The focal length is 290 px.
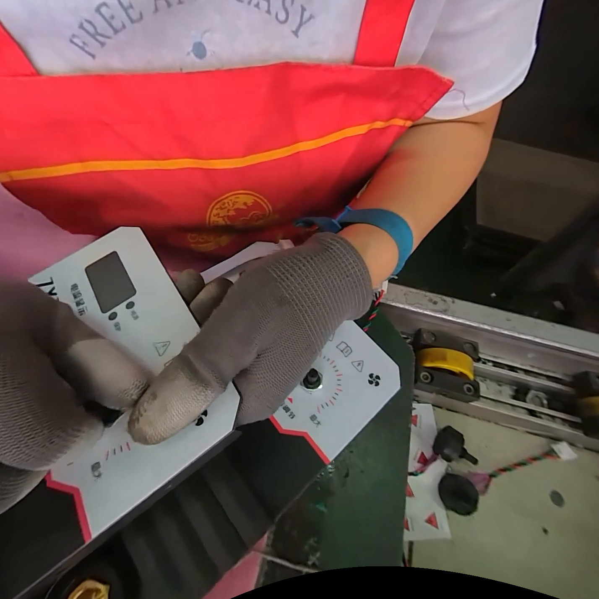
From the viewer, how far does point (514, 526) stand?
0.776ft

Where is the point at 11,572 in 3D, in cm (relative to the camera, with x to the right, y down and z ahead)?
(-11.0, 10.4, 10.9)

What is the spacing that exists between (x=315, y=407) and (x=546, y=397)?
0.25 meters

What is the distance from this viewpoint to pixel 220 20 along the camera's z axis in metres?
0.15

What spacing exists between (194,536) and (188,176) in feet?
0.64

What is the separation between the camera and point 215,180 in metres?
0.19

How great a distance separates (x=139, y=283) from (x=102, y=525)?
110 millimetres

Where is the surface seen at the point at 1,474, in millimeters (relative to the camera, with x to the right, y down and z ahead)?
(-90, 53, 87)

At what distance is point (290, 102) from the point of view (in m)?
0.16

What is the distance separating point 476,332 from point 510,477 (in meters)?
0.13

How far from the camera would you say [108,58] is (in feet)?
0.49

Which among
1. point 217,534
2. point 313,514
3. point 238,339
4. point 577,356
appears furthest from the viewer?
point 577,356

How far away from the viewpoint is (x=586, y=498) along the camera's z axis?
9.75 inches

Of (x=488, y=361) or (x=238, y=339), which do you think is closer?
(x=238, y=339)

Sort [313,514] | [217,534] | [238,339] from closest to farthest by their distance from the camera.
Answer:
[238,339] < [217,534] < [313,514]

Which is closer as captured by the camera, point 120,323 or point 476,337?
point 120,323

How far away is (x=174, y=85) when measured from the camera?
0.15 metres

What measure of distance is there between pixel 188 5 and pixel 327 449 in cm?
24.0

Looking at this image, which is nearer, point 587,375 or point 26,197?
point 26,197

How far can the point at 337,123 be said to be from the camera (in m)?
0.18

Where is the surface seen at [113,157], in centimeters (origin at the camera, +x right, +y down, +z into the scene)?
(-10.7, -8.2, 16.6)

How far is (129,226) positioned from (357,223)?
0.15m

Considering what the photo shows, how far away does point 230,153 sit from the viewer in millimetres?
172
